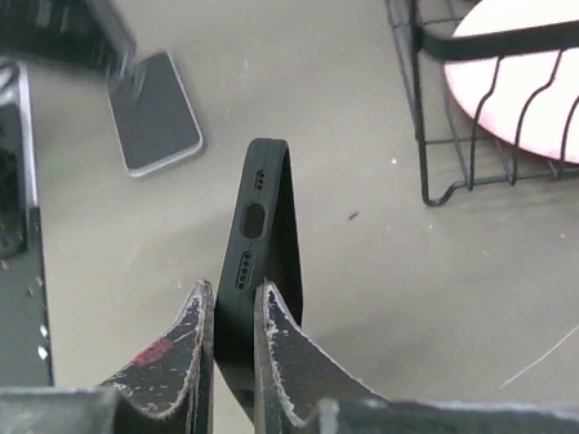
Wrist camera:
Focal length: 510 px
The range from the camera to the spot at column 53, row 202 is 42.5cm.
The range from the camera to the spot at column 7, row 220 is 41.1cm.
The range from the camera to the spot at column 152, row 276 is 36.6cm.
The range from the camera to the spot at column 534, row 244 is 33.4cm.
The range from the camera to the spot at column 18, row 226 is 40.5cm.
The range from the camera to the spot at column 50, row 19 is 19.3cm.
